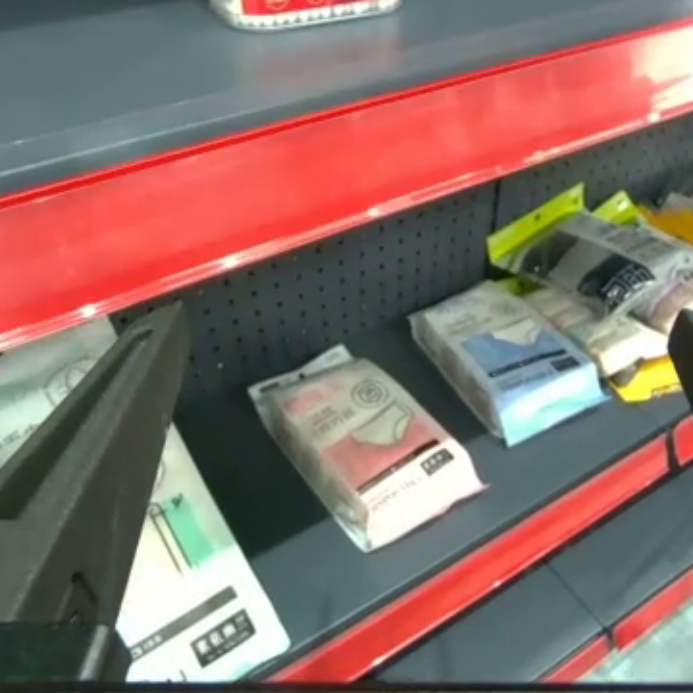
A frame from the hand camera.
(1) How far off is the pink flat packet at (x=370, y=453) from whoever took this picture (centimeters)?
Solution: Estimated at 58.1 cm.
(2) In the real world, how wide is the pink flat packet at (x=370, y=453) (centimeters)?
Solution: The pink flat packet at (x=370, y=453): about 12.7 cm.
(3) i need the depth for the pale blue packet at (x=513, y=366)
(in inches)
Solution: Estimated at 25.5 in.
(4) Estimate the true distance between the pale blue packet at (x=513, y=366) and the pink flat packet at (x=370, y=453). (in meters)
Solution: It's about 0.176 m.
